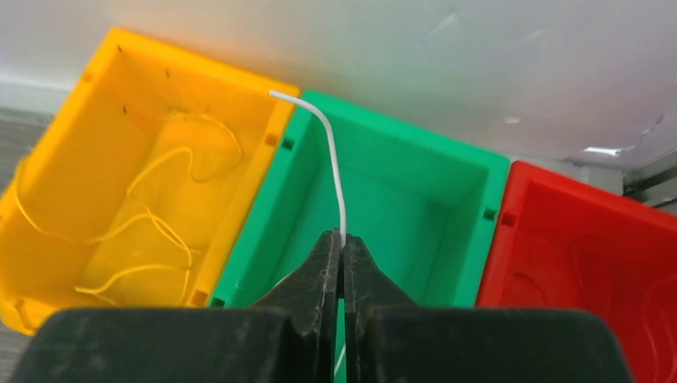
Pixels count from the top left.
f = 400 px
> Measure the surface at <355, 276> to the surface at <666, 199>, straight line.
roughly 307 mm
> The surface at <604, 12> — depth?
roughly 172 mm
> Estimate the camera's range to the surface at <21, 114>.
roughly 309 mm
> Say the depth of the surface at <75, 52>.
roughly 269 mm
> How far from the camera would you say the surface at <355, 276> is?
roughly 99 mm
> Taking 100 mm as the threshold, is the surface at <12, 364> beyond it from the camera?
yes
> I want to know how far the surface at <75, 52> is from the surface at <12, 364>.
roughly 205 mm
